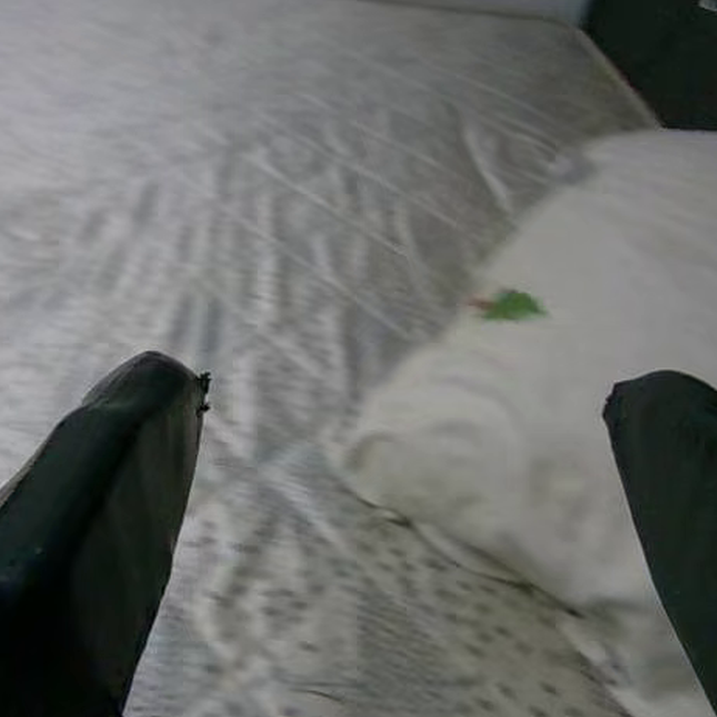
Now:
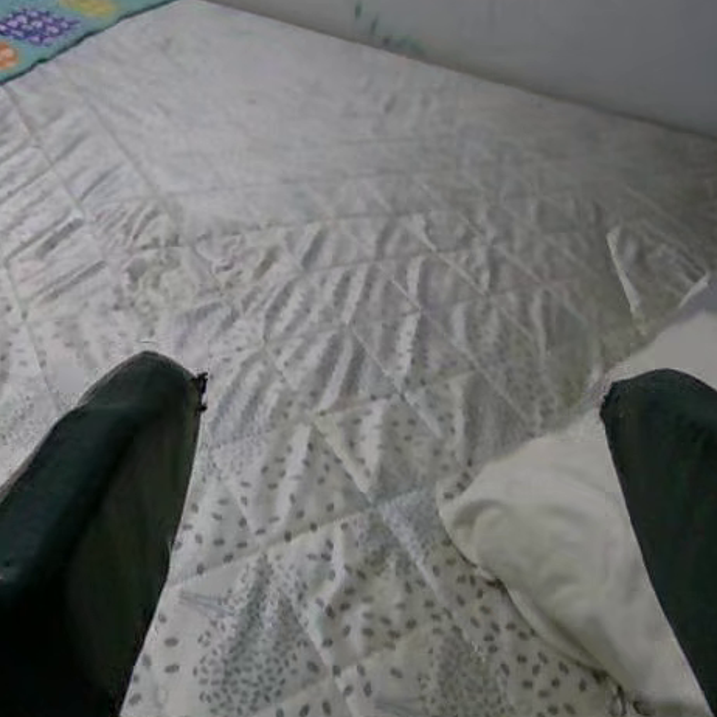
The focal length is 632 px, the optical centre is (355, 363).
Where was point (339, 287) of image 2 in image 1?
[181, 239]
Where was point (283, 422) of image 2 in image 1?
hidden
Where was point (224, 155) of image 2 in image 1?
[24, 118]
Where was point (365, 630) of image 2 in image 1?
[266, 610]
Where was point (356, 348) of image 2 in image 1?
[210, 302]
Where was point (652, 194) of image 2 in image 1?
[503, 85]
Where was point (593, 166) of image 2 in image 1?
[439, 67]
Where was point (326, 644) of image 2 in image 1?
[224, 638]
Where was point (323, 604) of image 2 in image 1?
[212, 594]
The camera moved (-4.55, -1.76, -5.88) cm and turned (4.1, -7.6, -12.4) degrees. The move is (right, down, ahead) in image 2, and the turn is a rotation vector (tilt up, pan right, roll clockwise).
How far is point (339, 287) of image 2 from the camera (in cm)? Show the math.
In image 1: (181, 239)
Lens distortion: small
Corrected for the turn = (181, 239) rotated by (-4.1, 7.6, 12.4) degrees = (294, 263)
Parallax in x = 294 − 339 = -45 px
Pixels from centre = 294 − 355 = -61 px
Depth = (focal length × move right − pixels from centre × move ahead) ÷ parallax = (632 × (-4.55) − (-61) × (-5.88)) ÷ (-45) = (-2875.6 − 358.68) ÷ (-45) = -3234.28 ÷ (-45) = 71.9 cm
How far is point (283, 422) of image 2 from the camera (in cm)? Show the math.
In image 1: hidden, so can't triangulate
Estimated depth ≈ 56.0 cm
